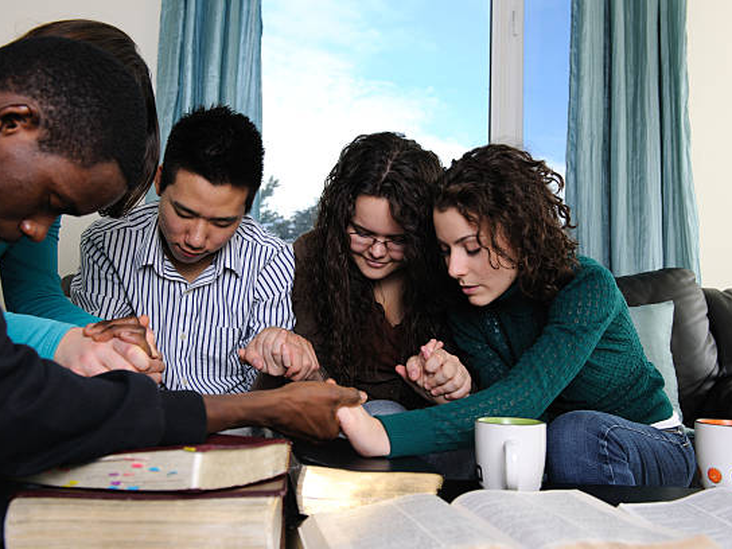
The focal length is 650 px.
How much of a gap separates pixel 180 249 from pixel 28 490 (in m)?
0.83

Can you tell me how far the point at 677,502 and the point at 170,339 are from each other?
1.05m

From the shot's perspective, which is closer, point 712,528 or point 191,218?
point 712,528

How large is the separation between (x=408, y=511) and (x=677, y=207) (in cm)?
285

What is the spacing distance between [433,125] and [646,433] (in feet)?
7.68

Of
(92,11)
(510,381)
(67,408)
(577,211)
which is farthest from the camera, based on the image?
(577,211)

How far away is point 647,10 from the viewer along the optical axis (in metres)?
3.08

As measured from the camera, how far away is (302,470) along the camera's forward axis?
67cm

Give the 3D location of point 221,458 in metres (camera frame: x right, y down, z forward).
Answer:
(-0.12, 0.16, 0.55)

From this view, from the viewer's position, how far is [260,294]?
58.5 inches

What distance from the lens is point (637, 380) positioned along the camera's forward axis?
1348mm

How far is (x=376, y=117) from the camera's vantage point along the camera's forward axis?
10.5 feet

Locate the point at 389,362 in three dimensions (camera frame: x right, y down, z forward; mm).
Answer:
(57, 212, 1564)

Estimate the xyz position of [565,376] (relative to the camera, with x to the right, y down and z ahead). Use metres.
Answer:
(0.36, 0.18, 1.16)

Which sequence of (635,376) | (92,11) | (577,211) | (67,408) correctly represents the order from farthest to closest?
(577,211)
(92,11)
(635,376)
(67,408)

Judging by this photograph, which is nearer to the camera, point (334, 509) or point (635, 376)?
point (334, 509)

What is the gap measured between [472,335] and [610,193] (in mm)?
1954

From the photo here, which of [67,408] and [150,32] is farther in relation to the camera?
[150,32]

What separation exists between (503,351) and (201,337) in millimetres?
663

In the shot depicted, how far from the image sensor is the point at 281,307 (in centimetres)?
150

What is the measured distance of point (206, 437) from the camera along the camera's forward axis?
0.67 metres

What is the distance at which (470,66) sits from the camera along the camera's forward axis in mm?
3295

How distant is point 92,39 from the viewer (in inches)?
45.0
